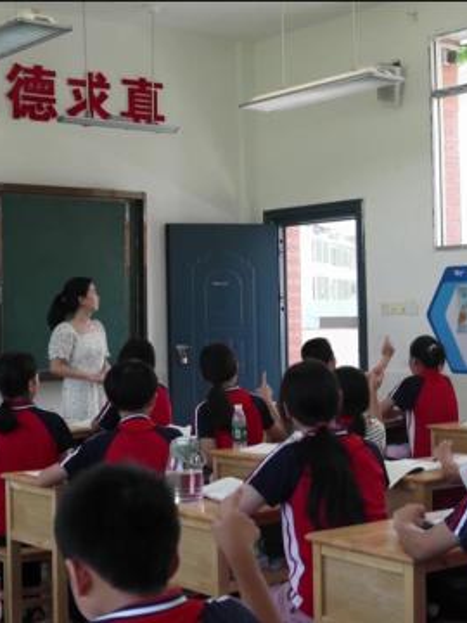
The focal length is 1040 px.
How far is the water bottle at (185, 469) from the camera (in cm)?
324.9
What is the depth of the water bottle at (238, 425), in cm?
419.1
